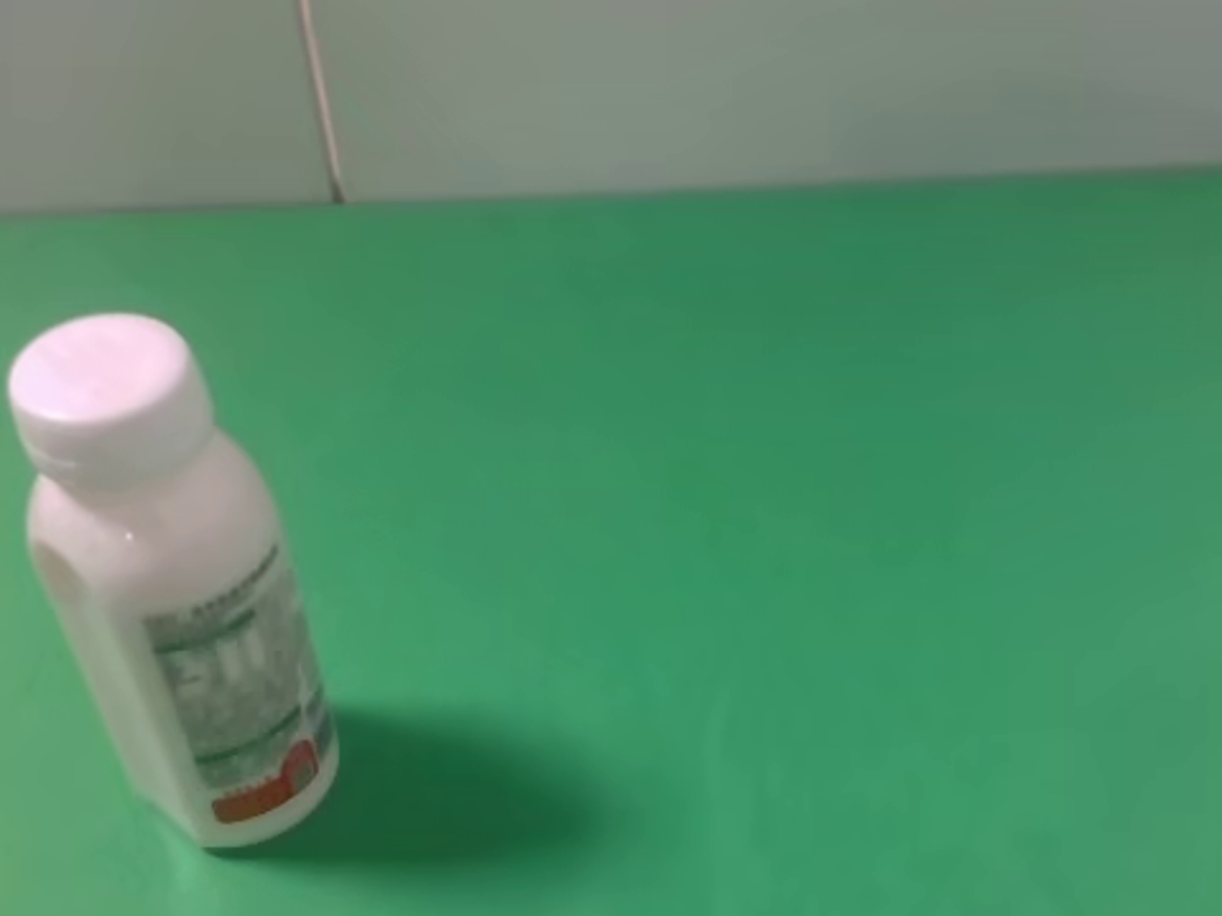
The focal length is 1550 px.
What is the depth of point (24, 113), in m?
0.61
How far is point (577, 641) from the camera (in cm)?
48.0
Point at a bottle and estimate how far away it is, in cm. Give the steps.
Pixel: (159, 552)
Opposite edges: (64, 626), (278, 530)
Span in the image = sqrt((278 - 64)**2 + (626 - 530)**2) = 235 px
Real span ~ 5.6 cm
Distance = focal length * real span / span in the image = 1550 * 5.6 / 235 = 36.9 cm
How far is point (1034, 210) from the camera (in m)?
0.65
